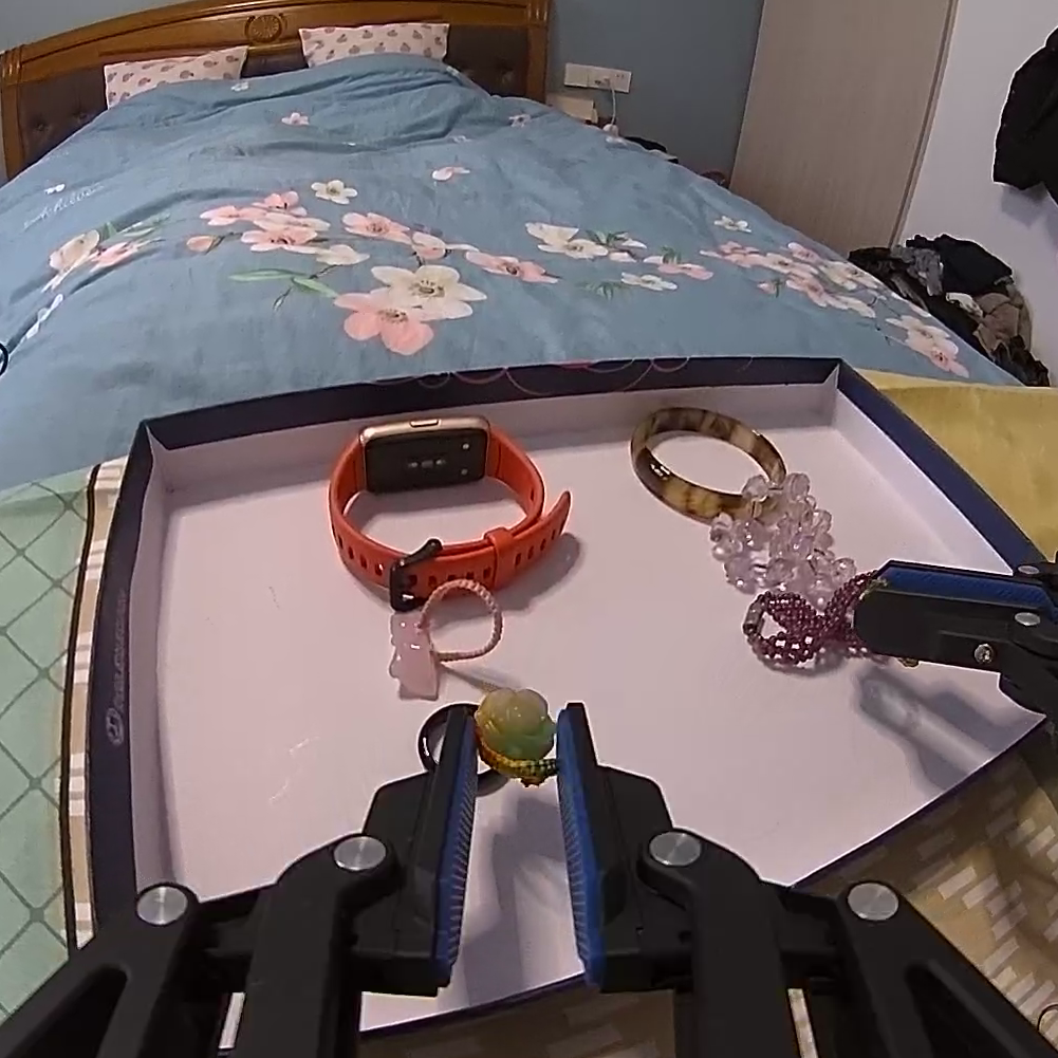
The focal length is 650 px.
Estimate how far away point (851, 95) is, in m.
1.498
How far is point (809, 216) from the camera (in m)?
1.887
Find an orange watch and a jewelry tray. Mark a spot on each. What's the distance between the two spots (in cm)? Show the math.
Orange watch: pixel (420, 453), depth ~ 20.6 cm
Jewelry tray: pixel (249, 721), depth ~ 15.2 cm
Gap in the image plane ~ 8.4 cm
Depth gap = 20.6 - 15.2 = 5.4 cm
Total distance = sqrt(gap in the image plane**2 + depth gap**2) = sqrt(8.4**2 + 5.4**2) = 10.0 cm
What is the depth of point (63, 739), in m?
0.140
